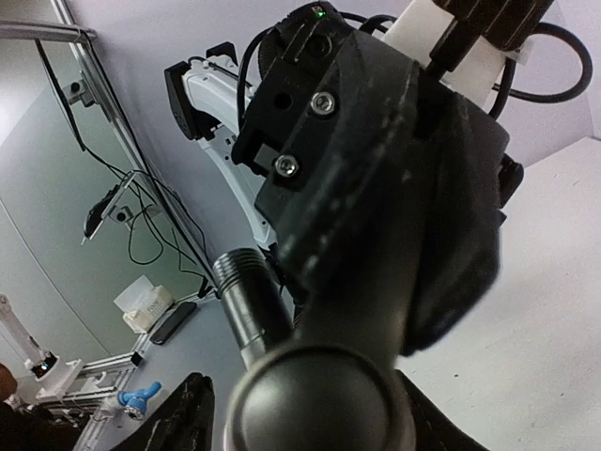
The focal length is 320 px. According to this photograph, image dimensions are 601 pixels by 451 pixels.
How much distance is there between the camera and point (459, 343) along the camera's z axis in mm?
351

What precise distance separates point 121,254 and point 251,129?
126.3cm

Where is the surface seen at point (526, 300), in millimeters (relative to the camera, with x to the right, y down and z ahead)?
(304, 97, 340)

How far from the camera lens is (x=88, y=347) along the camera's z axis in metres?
1.459

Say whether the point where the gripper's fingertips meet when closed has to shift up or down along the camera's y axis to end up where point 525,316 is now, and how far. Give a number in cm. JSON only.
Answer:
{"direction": "down", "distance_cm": 6.1}

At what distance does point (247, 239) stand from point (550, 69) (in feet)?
2.809

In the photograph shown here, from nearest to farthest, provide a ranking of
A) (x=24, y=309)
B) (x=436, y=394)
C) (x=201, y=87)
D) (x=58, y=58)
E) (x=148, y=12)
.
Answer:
(x=436, y=394)
(x=201, y=87)
(x=148, y=12)
(x=58, y=58)
(x=24, y=309)

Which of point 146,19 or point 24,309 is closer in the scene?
point 146,19

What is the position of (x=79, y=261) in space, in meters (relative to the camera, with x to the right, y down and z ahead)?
(-0.922, 0.153, 1.179)

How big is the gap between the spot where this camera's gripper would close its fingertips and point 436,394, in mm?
301

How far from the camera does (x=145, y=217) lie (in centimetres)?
80.2

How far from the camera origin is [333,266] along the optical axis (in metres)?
0.063

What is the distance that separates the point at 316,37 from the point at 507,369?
0.366m

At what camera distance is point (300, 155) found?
88mm

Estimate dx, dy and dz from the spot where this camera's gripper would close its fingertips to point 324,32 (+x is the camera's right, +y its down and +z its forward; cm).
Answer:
(0.9, -12.0, 0.8)

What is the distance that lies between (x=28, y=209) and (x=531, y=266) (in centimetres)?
164.9

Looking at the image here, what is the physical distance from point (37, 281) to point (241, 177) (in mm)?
1527

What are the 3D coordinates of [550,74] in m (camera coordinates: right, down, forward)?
(0.608, -0.358, 0.538)

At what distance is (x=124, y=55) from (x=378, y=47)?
0.747 meters

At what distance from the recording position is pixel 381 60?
7.5 centimetres

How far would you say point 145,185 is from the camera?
71.2cm

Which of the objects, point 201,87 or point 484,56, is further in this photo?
point 201,87

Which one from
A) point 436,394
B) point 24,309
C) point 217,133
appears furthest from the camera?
point 24,309

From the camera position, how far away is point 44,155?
95.5cm

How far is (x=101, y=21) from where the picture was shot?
564 millimetres

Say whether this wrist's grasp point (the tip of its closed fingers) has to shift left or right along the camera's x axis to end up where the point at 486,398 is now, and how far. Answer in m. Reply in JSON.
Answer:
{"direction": "right", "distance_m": 0.201}

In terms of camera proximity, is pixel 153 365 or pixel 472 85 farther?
pixel 153 365
